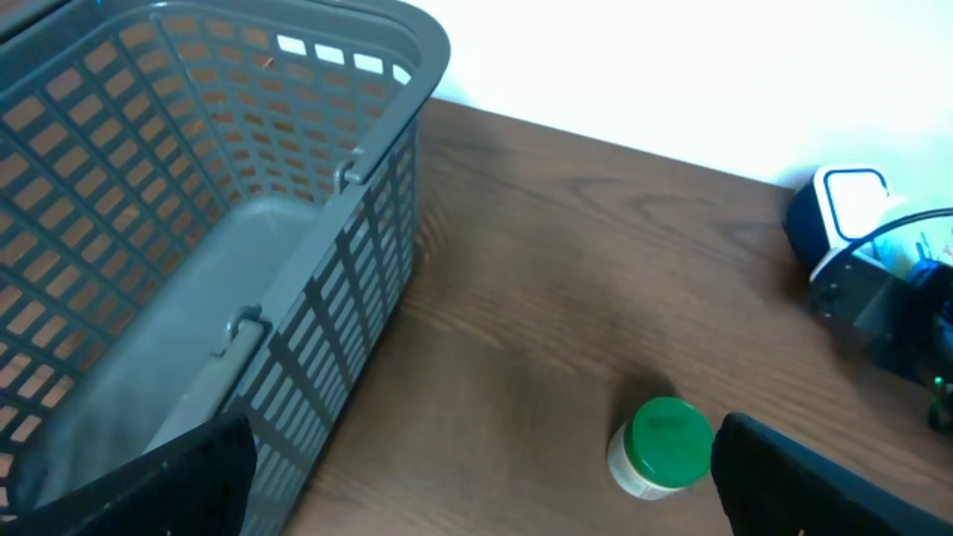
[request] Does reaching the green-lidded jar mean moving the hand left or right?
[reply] Right.
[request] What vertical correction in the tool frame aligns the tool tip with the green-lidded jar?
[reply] 21.5cm down.
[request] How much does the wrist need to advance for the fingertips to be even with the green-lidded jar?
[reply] Roughly 20.3cm.
